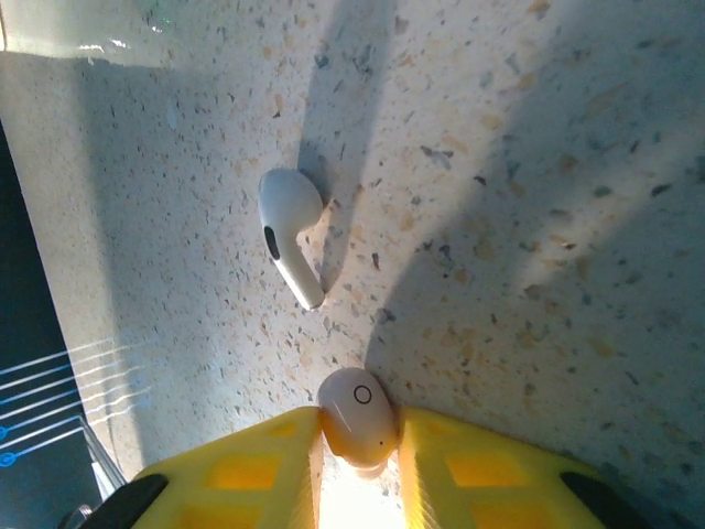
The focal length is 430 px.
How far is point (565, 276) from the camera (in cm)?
6.2
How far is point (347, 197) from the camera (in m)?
0.09
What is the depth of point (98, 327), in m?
0.33
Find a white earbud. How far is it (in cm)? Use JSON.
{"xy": [289, 234], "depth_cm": 9.1}
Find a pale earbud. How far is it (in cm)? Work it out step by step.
Location: (358, 417)
Edge pixels: (351, 367), (366, 470)
Size in pixels = √((366 - 351)² + (470 - 367)²) = 104 px
Real size ≈ 2.1 cm
Distance from the camera = focal length × real size / size in pixels = 430 × 2.1 / 104 = 8.7 cm
